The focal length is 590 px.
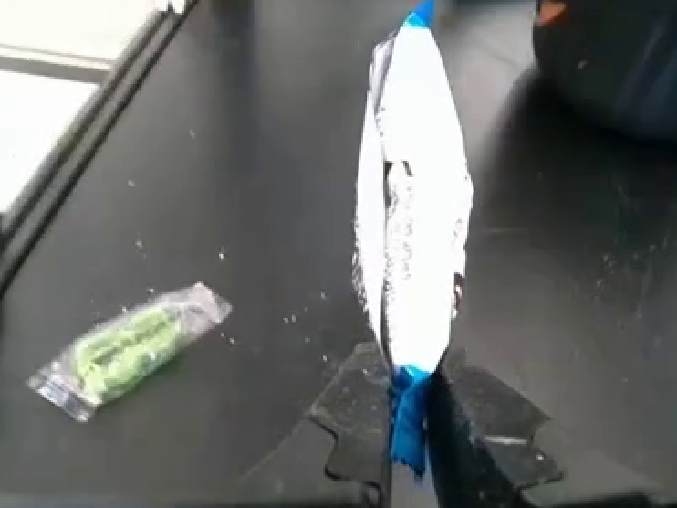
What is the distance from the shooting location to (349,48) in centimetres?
40.9

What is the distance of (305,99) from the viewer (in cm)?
36.9

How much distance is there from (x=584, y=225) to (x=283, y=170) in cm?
16.2

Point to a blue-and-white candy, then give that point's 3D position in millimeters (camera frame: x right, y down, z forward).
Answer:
[409,253], at (12, 0, 98)

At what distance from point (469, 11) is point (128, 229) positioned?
1.009 ft

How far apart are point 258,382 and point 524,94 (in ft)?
0.850

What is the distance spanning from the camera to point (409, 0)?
457 millimetres

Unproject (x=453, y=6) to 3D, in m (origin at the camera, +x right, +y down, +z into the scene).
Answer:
(0.087, -0.187, 0.453)

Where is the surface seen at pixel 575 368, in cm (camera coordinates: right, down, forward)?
(10.2, 4.9, 25.0)

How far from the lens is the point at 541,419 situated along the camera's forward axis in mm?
75

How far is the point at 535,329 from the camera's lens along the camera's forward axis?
262 millimetres

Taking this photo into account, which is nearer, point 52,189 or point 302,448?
point 302,448

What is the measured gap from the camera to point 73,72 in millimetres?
1668

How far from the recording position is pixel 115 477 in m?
0.213

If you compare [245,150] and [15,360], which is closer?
[15,360]

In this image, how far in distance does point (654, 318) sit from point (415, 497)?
144mm

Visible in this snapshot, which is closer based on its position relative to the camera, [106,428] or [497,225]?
[106,428]

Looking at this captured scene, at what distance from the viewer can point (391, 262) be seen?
98 millimetres
